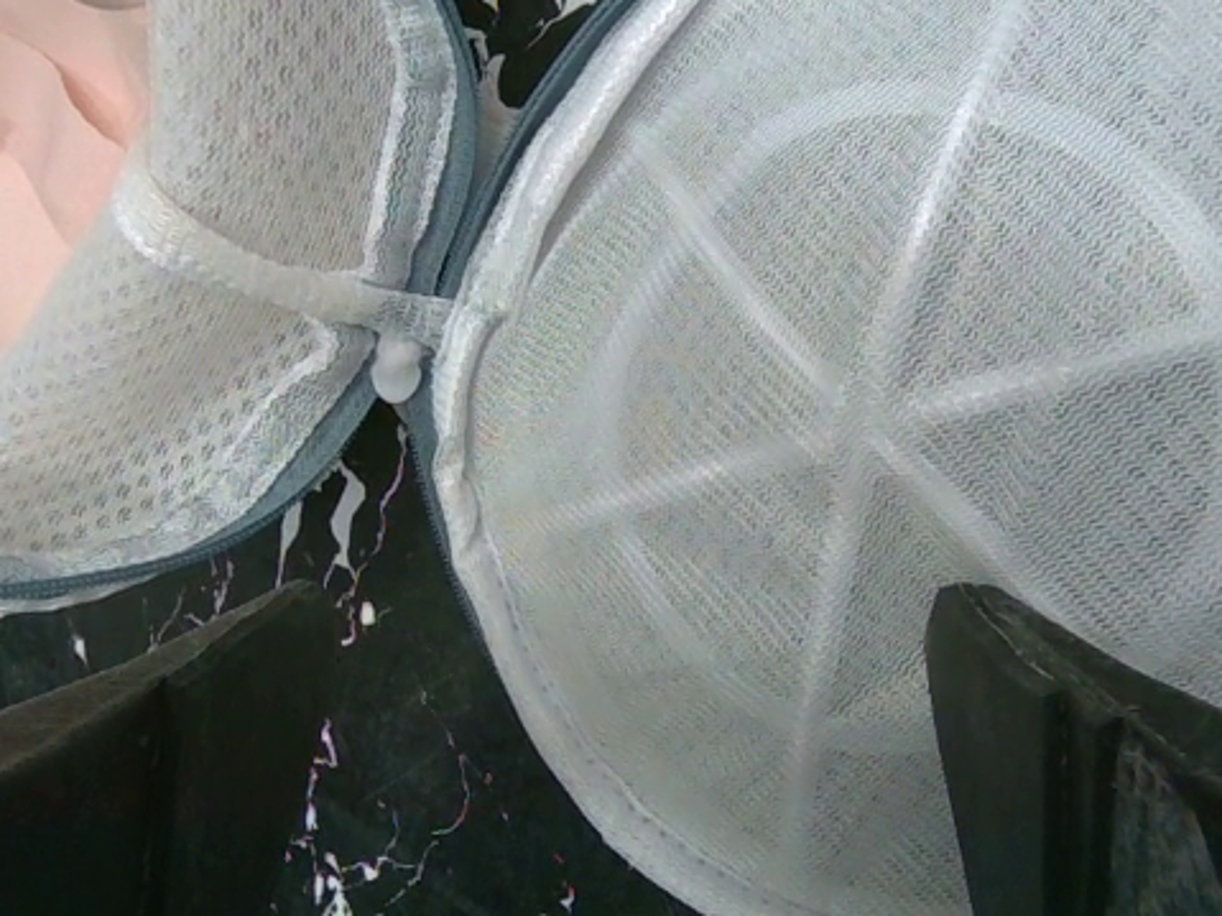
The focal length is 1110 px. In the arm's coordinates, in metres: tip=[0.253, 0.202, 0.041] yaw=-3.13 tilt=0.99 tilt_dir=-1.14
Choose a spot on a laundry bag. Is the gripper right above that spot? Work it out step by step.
Laundry bag: pixel (1029, 251)
Where the gripper would land: (723, 587)
Gap right in the image: about 0.047 m
Gap up in the image: about 0.047 m
Image right, in the arm's axes = (cos(yaw), sin(yaw)) = (cos(-3.13), sin(-3.13)) = (-1.000, -0.012)
Image up, in the arm's axes = (-sin(yaw), cos(yaw)) = (0.012, -1.000)
Move = gap right * image right + gap up * image up = 0.047 * (-1.000, -0.012) + 0.047 * (0.012, -1.000) = (-0.046, -0.048) m
Target = tip + move = (0.253, 0.202) + (-0.046, -0.048) = (0.207, 0.154) m
Distance to move = sqrt((-0.046)^2 + (-0.048)^2) = 0.066 m
Lined up (within 0.02 m)? 0.066 >= 0.02, so no
